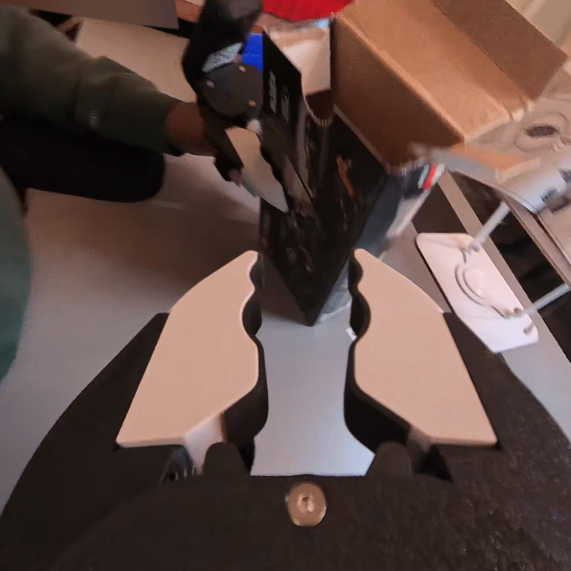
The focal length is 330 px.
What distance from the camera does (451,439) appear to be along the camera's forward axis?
0.06 metres

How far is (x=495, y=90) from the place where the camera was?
0.20m

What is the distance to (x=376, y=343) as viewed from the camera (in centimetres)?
8.2

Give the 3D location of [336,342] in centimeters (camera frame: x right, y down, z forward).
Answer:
(6.6, 6.9, 40.1)

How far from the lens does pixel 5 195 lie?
1.021 feet

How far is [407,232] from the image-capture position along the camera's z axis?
1.855 ft

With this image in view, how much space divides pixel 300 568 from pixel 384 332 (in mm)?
54

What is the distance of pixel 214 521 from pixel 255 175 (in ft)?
0.95

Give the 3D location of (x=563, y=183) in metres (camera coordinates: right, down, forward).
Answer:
(0.332, -0.121, 0.359)

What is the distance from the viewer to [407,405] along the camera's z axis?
0.07 metres

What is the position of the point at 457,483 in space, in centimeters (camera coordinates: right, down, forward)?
(3.0, 3.3, 5.5)

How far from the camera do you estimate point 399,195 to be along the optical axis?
208 millimetres

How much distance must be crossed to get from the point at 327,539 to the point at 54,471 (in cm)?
4.9

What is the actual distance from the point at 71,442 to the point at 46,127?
48.3cm

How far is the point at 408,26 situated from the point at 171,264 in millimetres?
319

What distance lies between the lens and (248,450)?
1.016 ft

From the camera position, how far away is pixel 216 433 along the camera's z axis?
0.07 m
